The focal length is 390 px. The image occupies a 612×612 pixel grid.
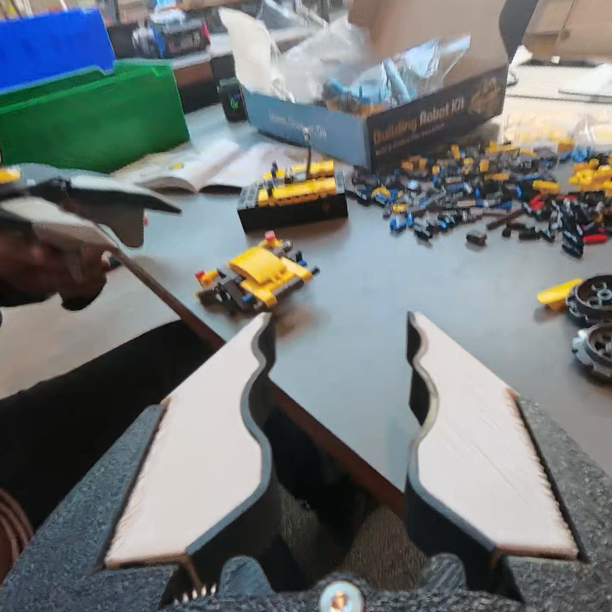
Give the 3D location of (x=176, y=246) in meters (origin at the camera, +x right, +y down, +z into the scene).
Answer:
(-0.124, -0.055, 0.412)

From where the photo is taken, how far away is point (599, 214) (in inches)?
11.54

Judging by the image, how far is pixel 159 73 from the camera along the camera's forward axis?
0.65 m

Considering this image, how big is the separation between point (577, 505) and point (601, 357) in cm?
16.0

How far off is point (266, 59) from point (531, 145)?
0.34 metres

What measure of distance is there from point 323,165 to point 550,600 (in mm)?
414

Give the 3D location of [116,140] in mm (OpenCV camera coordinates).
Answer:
(-272, -236, 645)

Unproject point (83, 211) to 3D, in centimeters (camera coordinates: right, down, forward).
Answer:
(-19.8, -8.2, 39.3)

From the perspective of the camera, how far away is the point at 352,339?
0.831 feet

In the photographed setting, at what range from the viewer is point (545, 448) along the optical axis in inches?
2.87

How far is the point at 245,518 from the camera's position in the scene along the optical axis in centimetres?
6.4

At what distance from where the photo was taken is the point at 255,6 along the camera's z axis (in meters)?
3.31

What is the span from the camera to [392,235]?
0.35 m

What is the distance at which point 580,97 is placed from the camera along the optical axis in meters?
0.55

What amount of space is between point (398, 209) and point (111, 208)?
0.26 meters

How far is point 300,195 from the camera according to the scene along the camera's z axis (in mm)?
375
